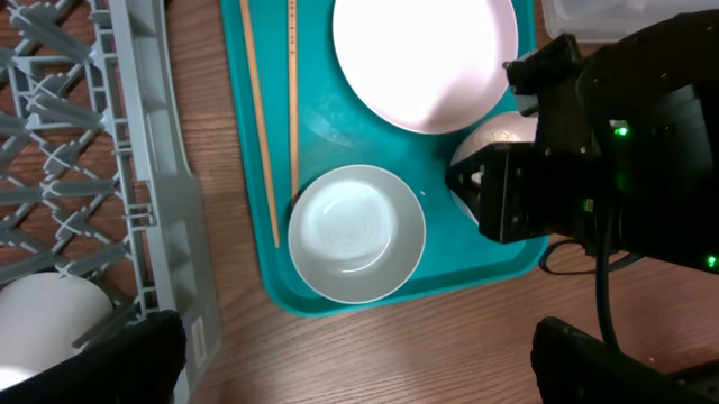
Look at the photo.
Operator: Gripper aimed at the white bowl at pixel (357,229), within 50 millimeters? (yes/no)
Robot: No
Operator: Should the hand be moved left or right to match up with the dish rack at pixel (165,219)?
Robot: left
Operator: gripper pushed 100 millimeters where it points... still short of the dish rack at pixel (165,219)? (yes/no)
Robot: Yes
Operator: What is the depth value of the white bowl at pixel (357,229)? Give it in millimeters. Roughly is fine. Just the number.
Robot: 356
